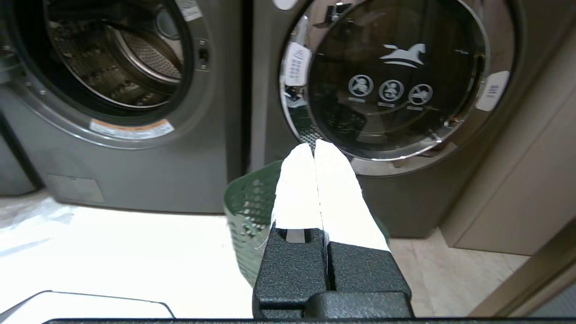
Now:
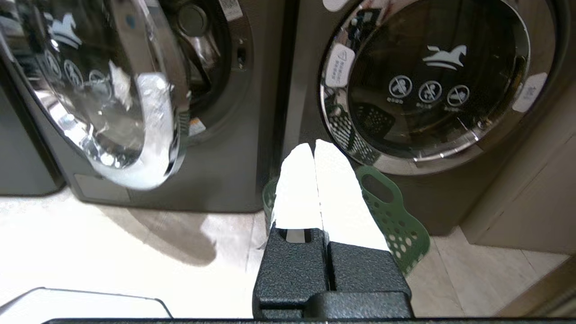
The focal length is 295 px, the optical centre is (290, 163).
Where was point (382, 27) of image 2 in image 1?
[335, 26]
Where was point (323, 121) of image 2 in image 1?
[286, 121]
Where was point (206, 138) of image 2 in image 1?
[174, 139]
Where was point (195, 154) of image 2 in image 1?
[164, 155]
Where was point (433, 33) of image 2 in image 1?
[389, 32]
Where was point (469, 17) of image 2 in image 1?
[424, 15]
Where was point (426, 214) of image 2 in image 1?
[401, 216]
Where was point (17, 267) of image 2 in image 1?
out of view
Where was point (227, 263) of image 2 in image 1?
[196, 264]
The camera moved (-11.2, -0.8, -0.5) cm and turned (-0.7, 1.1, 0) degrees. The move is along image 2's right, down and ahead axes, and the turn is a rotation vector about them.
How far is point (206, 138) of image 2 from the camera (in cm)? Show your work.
In image 1: (174, 139)
Lens distortion: small
Corrected for the turn = (174, 139) rotated by (0.7, -1.1, 0) degrees = (167, 135)
Shift in x = 167 - 206 = -39 px
Pixels from centre = 167 - 290 = -123 px
Depth = (focal length * move right - pixels from centre * move ahead) / shift = (295 * (-11.2) - (-123) * (-0.5)) / (-39) = (-3304 - 61.5) / (-39) = -3365.5 / (-39) = 86.3 cm
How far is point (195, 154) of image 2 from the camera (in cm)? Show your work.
In image 1: (164, 155)
Lens distortion: small
Corrected for the turn = (164, 155) rotated by (0.7, -1.1, 0) degrees = (157, 151)
Shift in x = 157 - 195 = -38 px
Pixels from centre = 157 - 290 = -133 px
Depth = (focal length * move right - pixels from centre * move ahead) / shift = (295 * (-11.2) - (-133) * (-0.5)) / (-38) = (-3304 - 66.5) / (-38) = -3370.5 / (-38) = 88.7 cm
